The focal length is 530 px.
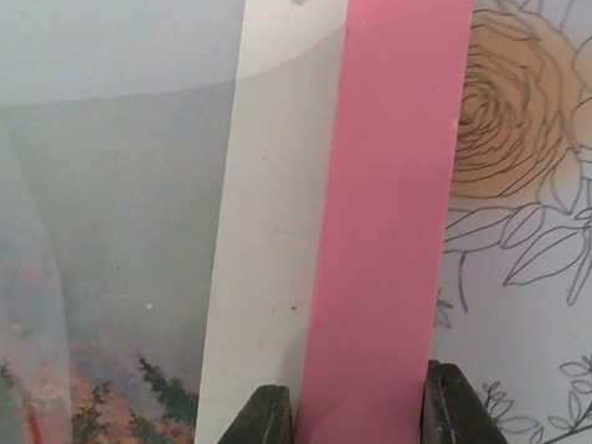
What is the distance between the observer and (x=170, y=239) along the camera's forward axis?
113mm

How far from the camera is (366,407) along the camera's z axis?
89 millimetres

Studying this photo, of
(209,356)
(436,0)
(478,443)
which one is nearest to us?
(478,443)

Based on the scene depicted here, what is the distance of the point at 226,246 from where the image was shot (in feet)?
0.37

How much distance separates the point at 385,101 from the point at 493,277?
0.04 metres

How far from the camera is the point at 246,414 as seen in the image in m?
0.08

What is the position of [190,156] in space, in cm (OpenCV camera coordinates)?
(-2.2, -1.4, 11.4)

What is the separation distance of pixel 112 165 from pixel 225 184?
2.5cm

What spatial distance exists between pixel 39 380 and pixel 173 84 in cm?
7.0

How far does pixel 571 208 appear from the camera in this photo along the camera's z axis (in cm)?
10.1

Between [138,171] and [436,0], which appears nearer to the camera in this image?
[436,0]

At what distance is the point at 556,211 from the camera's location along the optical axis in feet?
0.33

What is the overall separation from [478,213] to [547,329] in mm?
26

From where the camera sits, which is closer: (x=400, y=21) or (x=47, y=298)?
(x=400, y=21)

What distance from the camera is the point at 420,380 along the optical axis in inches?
3.41

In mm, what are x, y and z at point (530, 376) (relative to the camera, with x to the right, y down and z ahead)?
(46, 30, 102)

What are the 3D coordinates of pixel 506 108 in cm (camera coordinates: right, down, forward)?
(4.2, -2.3, 10.4)

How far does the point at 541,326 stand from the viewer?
102 mm

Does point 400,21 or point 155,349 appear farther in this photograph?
point 155,349

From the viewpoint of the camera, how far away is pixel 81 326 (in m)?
0.12

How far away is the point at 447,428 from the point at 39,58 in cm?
11.3

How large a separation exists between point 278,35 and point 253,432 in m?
0.08

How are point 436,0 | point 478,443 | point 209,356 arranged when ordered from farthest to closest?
point 209,356, point 436,0, point 478,443
